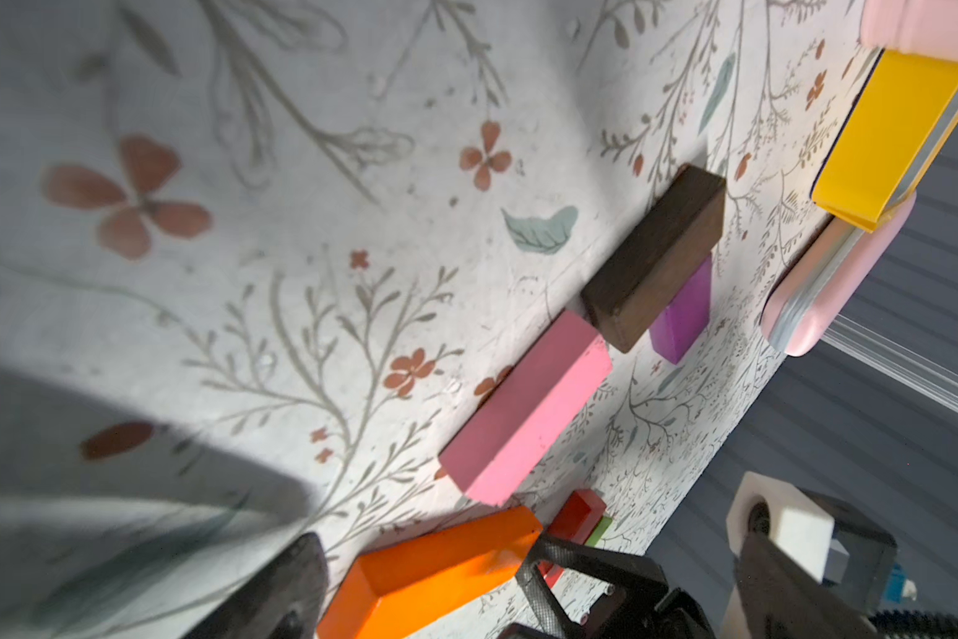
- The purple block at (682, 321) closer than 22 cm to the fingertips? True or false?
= true
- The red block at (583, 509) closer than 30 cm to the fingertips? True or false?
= true
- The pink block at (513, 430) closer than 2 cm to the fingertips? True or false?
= false
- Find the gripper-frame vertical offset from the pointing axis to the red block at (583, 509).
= down: 10.9 cm
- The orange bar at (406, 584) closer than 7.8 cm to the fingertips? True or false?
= true
